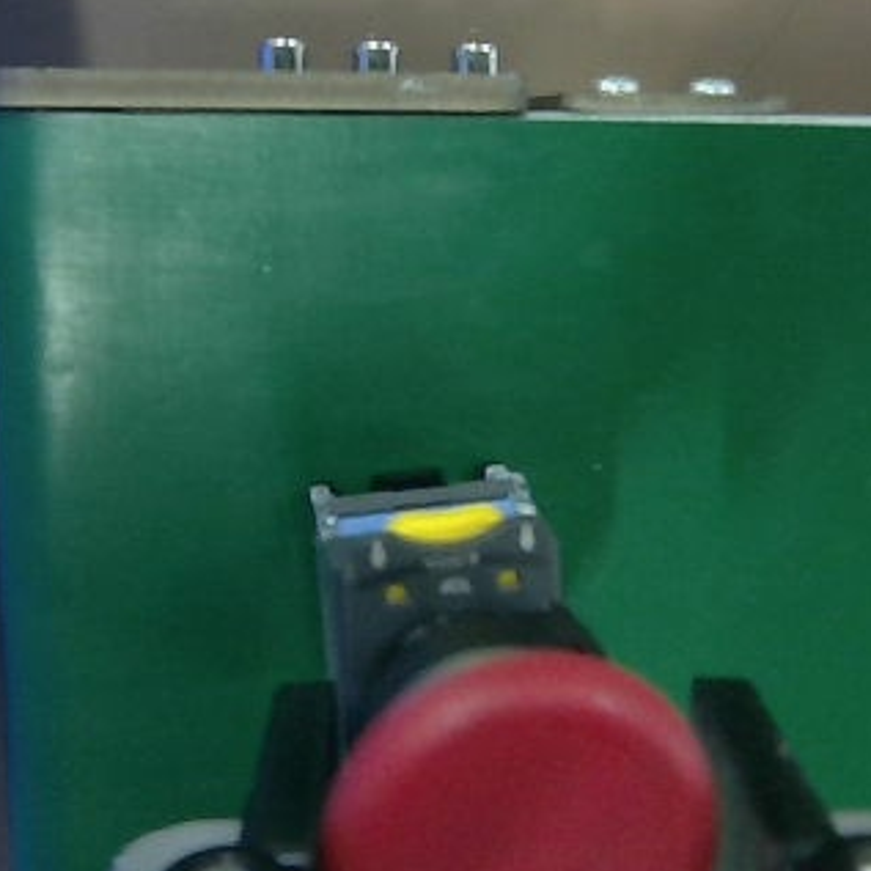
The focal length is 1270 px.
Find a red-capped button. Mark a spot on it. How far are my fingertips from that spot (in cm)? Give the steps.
Where the fingertips would meet: at (510, 761), depth ≈ 16.0 cm
Red-capped button: at (523, 809), depth ≈ 13.1 cm
Ahead = object depth - fingertip depth = 13.1 - 16.0 = -2.9 cm
Right of the fingertips ≈ -0.1 cm
Down from the fingertips ≈ -0.5 cm
Total distance = √(ahead² + right² + down²) = √((-2.9)² + (-0.1)² + (-0.5)²) = 2.9 cm
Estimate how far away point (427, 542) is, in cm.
16.3
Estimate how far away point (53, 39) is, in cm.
24.7
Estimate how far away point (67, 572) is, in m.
0.19
